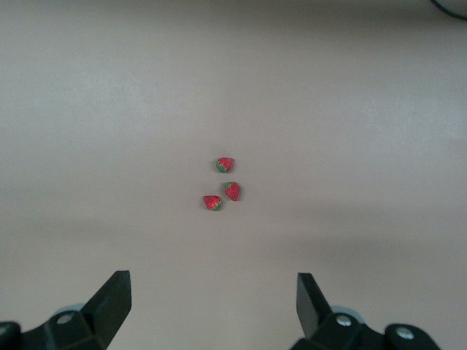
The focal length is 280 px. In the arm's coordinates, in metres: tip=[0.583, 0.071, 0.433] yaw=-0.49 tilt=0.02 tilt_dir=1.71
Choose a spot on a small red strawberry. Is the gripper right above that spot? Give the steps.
Small red strawberry: pixel (230, 189)
Spot straight below the gripper: (230, 184)
Offset right in the picture ≈ 0.001 m
Offset up in the picture ≈ -0.010 m
Picture right, in the arm's axes = (cos(yaw), sin(yaw)) = (cos(-0.49), sin(-0.49)) = (0.882, -0.471)
Picture up, in the arm's axes = (-sin(yaw), cos(yaw)) = (0.471, 0.882)
Move = offset right * picture right + offset up * picture up = 0.001 * (0.882, -0.471) + (-0.010) * (0.471, 0.882) = (-0.004, -0.009) m
New position = tip + move = (0.583, 0.071) + (-0.004, -0.009) = (0.579, 0.062) m
Length of the move = sqrt((-0.004)^2 + (-0.009)^2) = 0.010 m
Lined up (within 0.02 m)? 0.010 < 0.02, so yes
